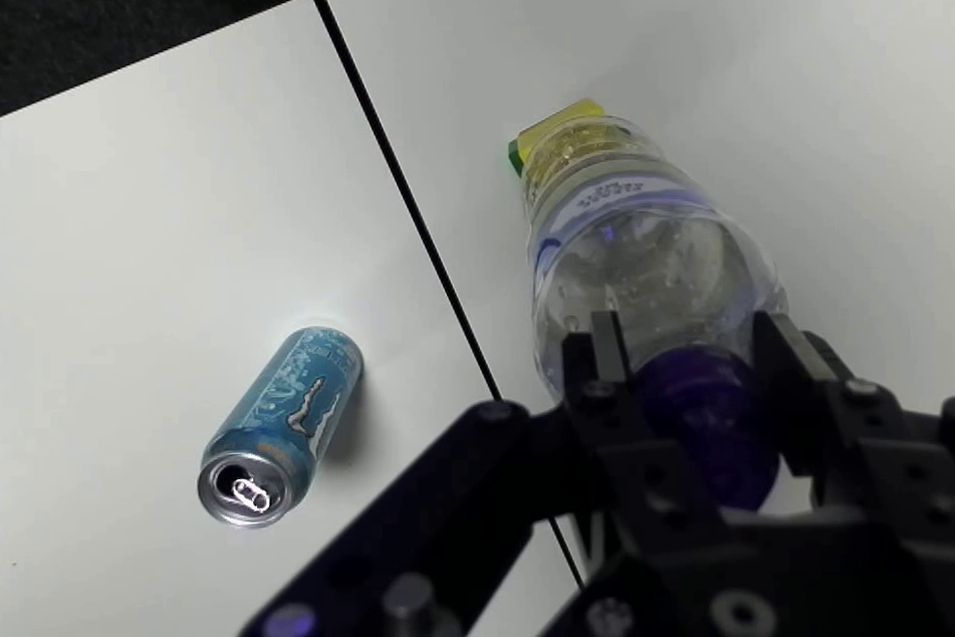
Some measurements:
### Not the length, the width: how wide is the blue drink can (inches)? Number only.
2.5

